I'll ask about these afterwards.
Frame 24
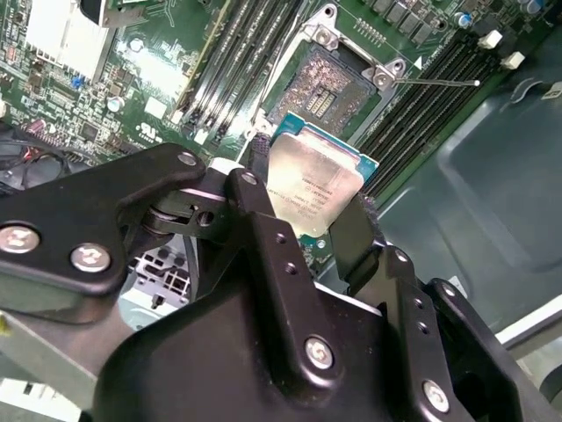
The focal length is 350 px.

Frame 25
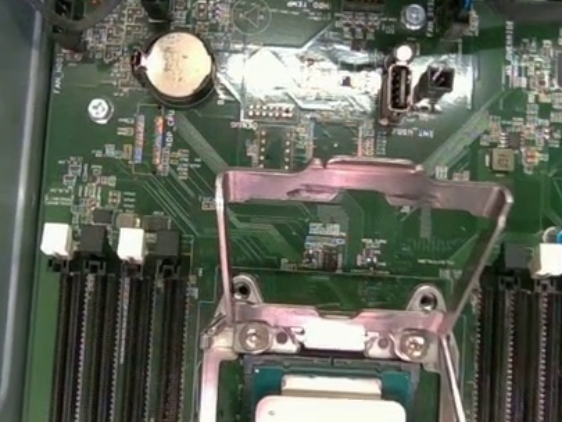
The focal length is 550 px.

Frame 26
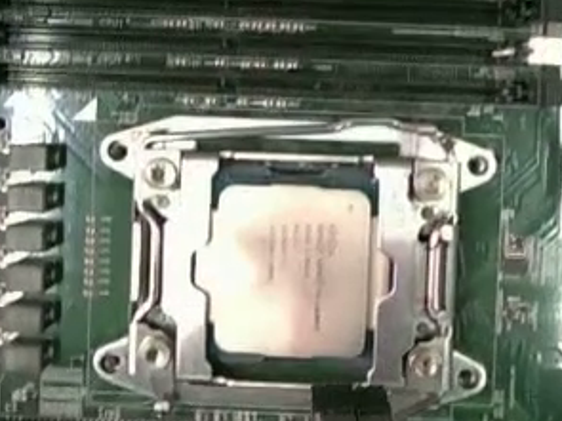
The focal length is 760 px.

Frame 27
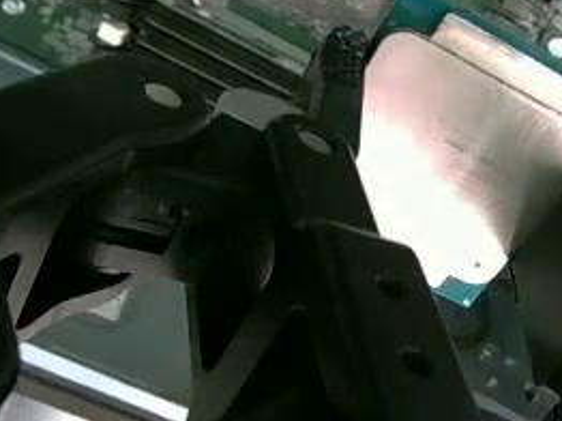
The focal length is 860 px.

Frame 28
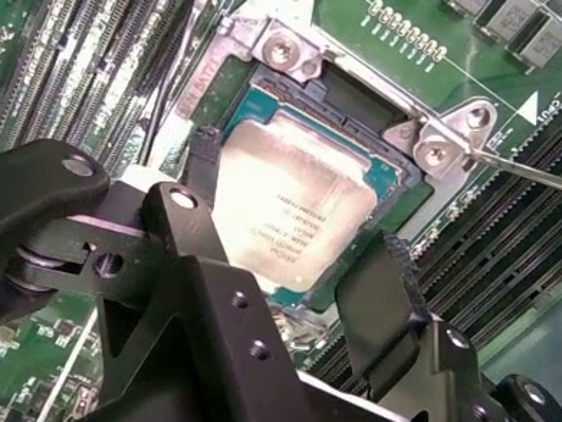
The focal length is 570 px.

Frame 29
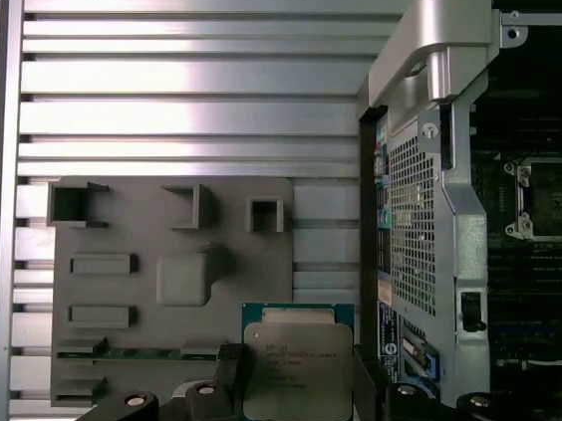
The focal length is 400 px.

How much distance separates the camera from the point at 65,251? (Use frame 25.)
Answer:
Approximately 15.0 centimeters
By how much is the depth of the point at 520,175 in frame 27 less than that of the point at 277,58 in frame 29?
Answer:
22.9 centimeters
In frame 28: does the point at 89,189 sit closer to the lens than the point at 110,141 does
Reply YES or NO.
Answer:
YES
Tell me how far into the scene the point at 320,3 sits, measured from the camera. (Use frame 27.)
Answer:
Approximately 32.6 centimeters
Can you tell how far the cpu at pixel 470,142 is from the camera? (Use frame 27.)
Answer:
Approximately 14.4 centimeters
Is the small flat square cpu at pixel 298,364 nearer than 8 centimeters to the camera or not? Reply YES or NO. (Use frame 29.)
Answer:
NO
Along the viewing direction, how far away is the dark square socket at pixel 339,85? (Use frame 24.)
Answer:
Approximately 23.0 centimeters
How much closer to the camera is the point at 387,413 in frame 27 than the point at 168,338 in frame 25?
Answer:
9.2 centimeters
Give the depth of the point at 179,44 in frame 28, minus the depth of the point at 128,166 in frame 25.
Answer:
-3.0 centimeters
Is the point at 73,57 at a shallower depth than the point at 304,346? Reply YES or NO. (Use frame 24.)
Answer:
NO
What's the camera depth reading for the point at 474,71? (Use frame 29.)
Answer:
Approximately 20.7 centimeters
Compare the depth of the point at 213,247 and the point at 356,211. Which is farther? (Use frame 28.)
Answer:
The point at 356,211
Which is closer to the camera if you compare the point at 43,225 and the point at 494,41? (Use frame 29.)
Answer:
The point at 494,41
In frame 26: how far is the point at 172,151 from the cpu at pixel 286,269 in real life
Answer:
Approximately 4.2 centimeters
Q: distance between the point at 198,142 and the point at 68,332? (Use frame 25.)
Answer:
Approximately 6.8 centimeters
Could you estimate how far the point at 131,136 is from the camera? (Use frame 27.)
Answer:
Approximately 9.7 centimeters
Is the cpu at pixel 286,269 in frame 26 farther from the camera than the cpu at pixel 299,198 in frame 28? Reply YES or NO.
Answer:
YES
